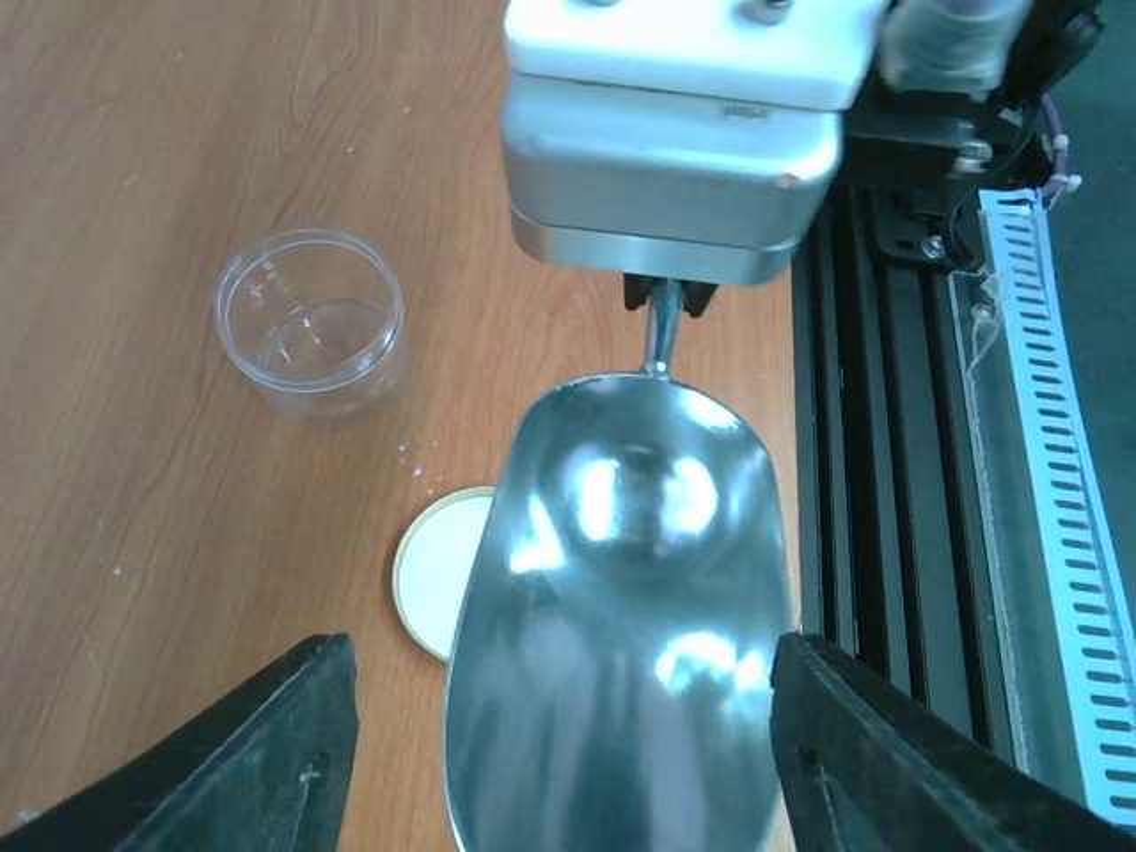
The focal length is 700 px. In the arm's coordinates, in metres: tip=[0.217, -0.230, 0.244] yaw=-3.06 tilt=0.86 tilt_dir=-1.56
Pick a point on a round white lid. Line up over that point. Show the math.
Round white lid: pixel (432, 577)
Going straight down, the gripper lands at: (524, 720)
Gap right in the image: about -0.046 m
Gap up in the image: about 0.062 m
Image right, in the arm's axes = (cos(yaw), sin(yaw)) = (cos(-3.06), sin(-3.06)) = (-0.997, -0.082)
Image up, in the arm's axes = (-sin(yaw), cos(yaw)) = (0.082, -0.997)
Move = gap right * image right + gap up * image up = -0.046 * (-0.997, -0.082) + 0.062 * (0.082, -0.997) = (0.051, -0.058) m
Goal = tip + move = (0.217, -0.230) + (0.051, -0.058) = (0.268, -0.288) m
Length of the move = sqrt(0.051^2 + (-0.058)^2) = 0.077 m
Lined up before the move (within 0.02 m)? 0.077 >= 0.02, so no
